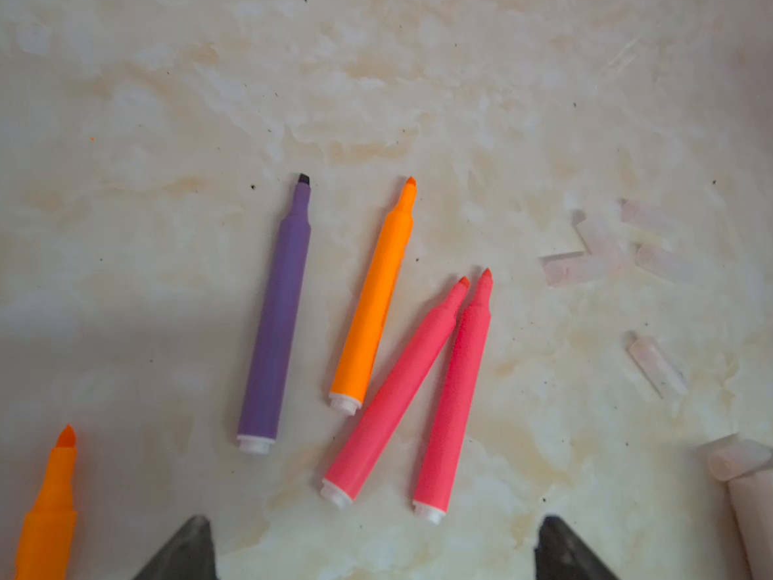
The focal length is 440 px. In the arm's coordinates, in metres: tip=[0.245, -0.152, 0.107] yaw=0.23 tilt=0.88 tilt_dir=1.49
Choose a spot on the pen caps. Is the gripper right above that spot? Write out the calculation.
Pen caps: pixel (603, 244)
Spot straight below the gripper: (283, 507)
Error right in the image ≈ 0.196 m
Error up in the image ≈ 0.138 m
Image right, in the arm's axes = (cos(yaw), sin(yaw)) = (cos(0.23), sin(0.23)) = (0.974, 0.228)
Image up, in the arm's axes = (-sin(yaw), cos(yaw)) = (-0.228, 0.974)
Move = error right × image right + error up × image up = 0.196 × (0.974, 0.228) + 0.138 × (-0.228, 0.974) = (0.159, 0.179) m
Goal = tip + move = (0.245, -0.152) + (0.159, 0.179) = (0.404, 0.027) m
Length of the move = √(0.159² + 0.179²) = 0.239 m
Lined up (within 0.02 m)? 0.239 ≥ 0.02, so no
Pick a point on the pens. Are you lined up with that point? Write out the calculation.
Pens: pixel (445, 394)
Spot straight below the gripper: (283, 507)
Error right in the image ≈ 0.073 m
Error up in the image ≈ 0.045 m
Image right, in the arm's axes = (cos(yaw), sin(yaw)) = (cos(0.23), sin(0.23)) = (0.974, 0.228)
Image up, in the arm's axes = (-sin(yaw), cos(yaw)) = (-0.228, 0.974)
Move = error right × image right + error up × image up = 0.073 × (0.974, 0.228) + 0.045 × (-0.228, 0.974) = (0.061, 0.060) m
Goal = tip + move = (0.245, -0.152) + (0.061, 0.060) = (0.306, -0.092) m
Length of the move = √(0.061² + 0.060²) = 0.086 m
Lined up (within 0.02 m)? 0.086 ≥ 0.02, so no
